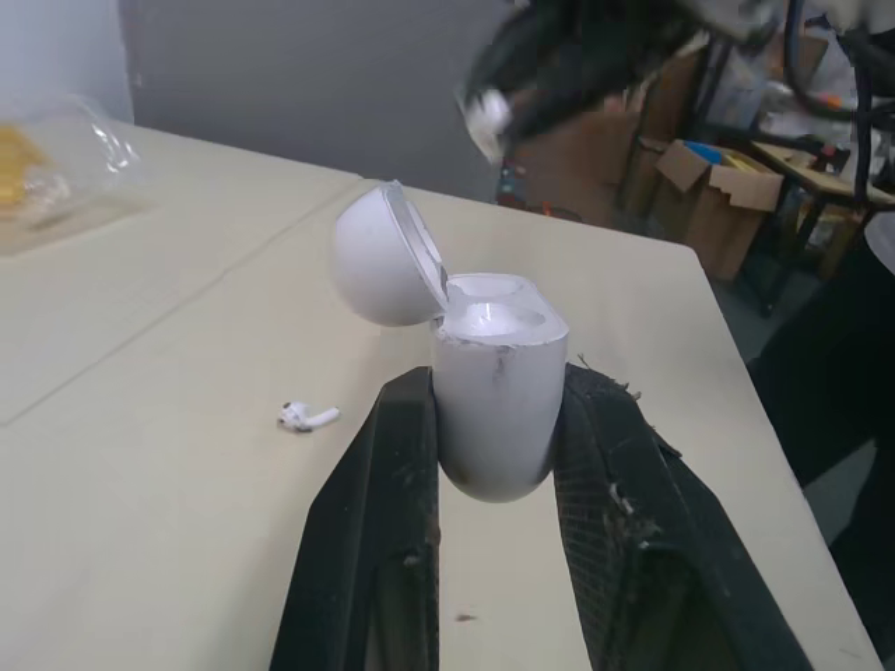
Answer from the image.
How wide does the hand have to open to take the lid seen at (389, 276)? Roughly is fine. Say it as you would aloud.
Answer:
fifteen millimetres
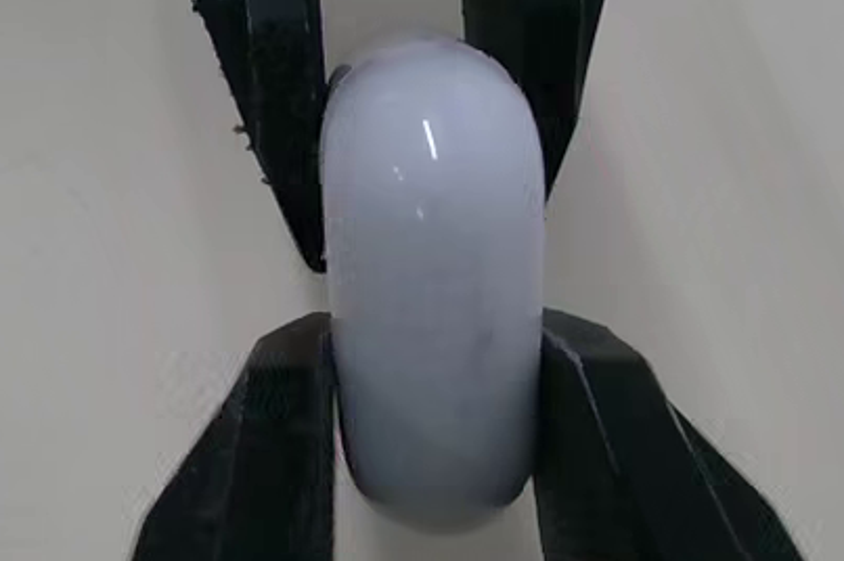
How wide does the hand have to open to take the white earbud seen at (432, 155)? Roughly is fine. Say it as you would aloud.
Answer:
twenty millimetres
